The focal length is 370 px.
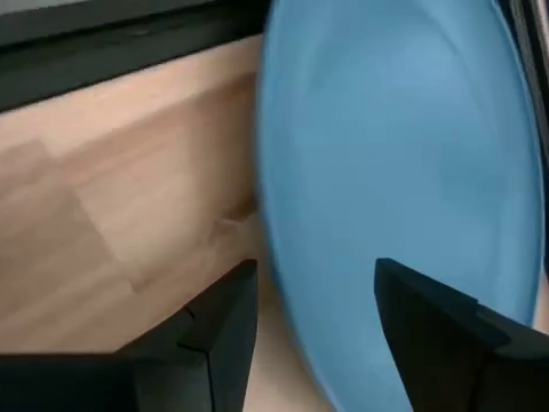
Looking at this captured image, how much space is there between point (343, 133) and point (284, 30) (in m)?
0.045

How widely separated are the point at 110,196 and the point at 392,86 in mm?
132

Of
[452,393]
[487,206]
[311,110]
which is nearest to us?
[452,393]

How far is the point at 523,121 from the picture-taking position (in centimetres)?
25.9

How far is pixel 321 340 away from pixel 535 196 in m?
0.231

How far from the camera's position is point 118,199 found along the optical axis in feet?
0.297

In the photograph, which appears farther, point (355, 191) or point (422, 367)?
point (355, 191)

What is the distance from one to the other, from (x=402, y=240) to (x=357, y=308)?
43 mm

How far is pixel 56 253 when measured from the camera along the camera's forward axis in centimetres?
8.2

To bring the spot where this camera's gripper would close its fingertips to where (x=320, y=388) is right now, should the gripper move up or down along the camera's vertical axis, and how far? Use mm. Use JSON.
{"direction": "down", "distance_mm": 44}

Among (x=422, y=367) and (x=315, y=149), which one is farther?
(x=315, y=149)

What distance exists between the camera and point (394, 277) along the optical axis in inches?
3.44

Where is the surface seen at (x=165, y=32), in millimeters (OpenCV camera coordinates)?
(-30, -48, 101)

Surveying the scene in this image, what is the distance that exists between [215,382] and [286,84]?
0.094m

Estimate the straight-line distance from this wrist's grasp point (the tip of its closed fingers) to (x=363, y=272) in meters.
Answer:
0.047

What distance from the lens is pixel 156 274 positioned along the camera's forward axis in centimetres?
9.6

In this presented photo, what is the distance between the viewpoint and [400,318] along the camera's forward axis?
8.5 cm

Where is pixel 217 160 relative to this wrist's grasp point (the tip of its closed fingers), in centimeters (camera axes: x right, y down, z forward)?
(-2.8, -3.2, 0.1)

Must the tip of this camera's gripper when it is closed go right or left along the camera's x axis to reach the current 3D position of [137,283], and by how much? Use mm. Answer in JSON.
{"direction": "left", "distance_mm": 46}

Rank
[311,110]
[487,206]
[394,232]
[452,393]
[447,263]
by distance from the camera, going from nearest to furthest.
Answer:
[452,393] → [311,110] → [394,232] → [447,263] → [487,206]

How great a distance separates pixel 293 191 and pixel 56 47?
7.7cm

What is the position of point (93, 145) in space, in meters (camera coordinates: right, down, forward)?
(-0.043, -0.014, 0.088)

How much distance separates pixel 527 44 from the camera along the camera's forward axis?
27.7cm

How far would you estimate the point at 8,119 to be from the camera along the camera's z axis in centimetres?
7.7

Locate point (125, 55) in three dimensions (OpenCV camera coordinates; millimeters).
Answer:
(-38, -38, 93)

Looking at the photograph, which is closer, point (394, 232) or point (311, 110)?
point (311, 110)

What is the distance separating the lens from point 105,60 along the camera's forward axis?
0.090m
